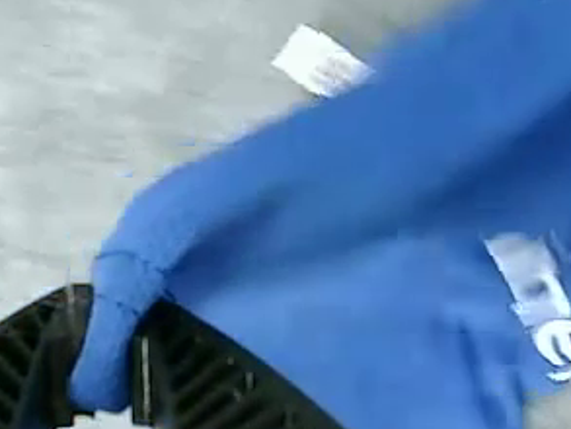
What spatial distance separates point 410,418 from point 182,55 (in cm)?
11.5

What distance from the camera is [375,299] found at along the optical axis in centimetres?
23.5

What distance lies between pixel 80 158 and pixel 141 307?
0.136 metres

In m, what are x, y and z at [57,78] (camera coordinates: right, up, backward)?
(-0.065, 0.039, -0.246)

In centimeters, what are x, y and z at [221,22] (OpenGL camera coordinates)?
(-1.8, 5.3, -24.5)

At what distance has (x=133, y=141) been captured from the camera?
24.9 cm

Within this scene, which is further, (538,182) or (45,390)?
(538,182)

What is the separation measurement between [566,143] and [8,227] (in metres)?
0.150

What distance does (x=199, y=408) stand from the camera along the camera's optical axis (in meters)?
0.101

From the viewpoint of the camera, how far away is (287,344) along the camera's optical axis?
232 mm

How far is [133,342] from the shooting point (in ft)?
0.394

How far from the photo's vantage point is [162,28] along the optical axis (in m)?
0.245

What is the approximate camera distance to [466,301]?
0.240 m

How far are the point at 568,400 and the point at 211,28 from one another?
13.9 centimetres

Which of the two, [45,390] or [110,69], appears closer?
[45,390]

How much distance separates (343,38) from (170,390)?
0.159 m

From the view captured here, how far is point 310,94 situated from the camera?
0.249 meters

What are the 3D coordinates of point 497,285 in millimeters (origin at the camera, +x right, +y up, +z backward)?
(53, -18, -240)

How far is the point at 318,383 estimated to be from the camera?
236mm
